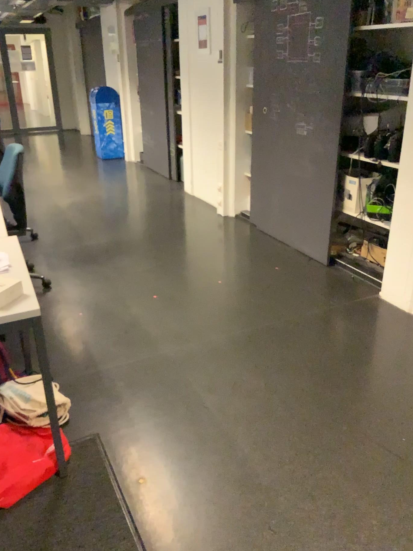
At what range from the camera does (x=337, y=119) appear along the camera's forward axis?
3.28 meters

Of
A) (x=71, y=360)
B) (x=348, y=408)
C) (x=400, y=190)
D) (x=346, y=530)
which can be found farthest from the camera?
(x=400, y=190)

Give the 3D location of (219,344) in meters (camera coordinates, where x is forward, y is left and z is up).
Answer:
(2.73, -0.07, -0.39)

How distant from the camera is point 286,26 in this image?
3525mm

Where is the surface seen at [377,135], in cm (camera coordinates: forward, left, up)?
(332, -118, 96)

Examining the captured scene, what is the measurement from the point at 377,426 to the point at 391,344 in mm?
703

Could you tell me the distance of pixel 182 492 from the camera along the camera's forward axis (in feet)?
5.89

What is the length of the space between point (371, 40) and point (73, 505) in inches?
136

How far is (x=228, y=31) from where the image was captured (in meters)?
4.27

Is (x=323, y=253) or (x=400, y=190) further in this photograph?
(x=323, y=253)

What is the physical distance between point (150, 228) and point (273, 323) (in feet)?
6.62

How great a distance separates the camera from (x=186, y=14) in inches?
179

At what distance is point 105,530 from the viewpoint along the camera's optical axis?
1.66m

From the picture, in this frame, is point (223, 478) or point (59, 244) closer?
point (223, 478)

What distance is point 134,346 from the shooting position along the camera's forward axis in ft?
8.88

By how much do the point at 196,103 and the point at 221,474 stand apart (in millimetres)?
3957

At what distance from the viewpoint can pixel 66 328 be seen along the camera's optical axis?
2.90 meters

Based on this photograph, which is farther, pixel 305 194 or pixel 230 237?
pixel 230 237

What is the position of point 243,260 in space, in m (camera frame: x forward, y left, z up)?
(3.83, -0.29, 0.12)

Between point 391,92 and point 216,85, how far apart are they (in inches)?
77.3

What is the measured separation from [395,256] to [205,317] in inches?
48.7

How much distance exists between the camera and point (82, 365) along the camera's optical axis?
2551mm

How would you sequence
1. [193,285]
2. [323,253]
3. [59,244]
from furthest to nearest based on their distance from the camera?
[59,244] > [323,253] > [193,285]
